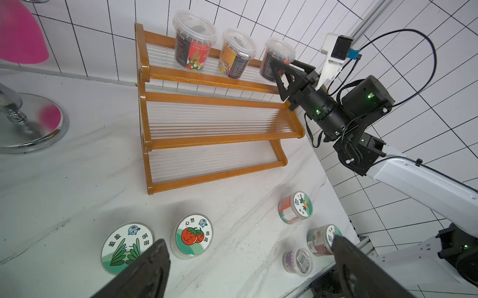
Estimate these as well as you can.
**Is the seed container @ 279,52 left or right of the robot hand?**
right

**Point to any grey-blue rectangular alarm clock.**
not in frame

